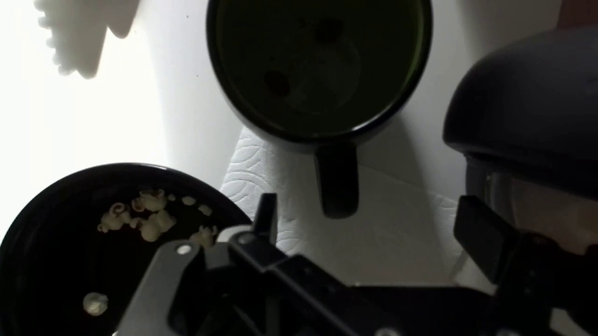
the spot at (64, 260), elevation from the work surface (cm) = 2.5
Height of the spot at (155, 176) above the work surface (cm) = 5.3
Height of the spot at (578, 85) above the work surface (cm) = 15.9
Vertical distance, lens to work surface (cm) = 24.7
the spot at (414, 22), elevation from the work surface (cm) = 10.5
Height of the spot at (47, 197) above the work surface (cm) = 5.4
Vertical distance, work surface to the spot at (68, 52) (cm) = 0.0
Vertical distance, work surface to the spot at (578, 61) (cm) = 15.5
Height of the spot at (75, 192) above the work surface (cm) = 4.7
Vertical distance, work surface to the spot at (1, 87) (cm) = 0.0
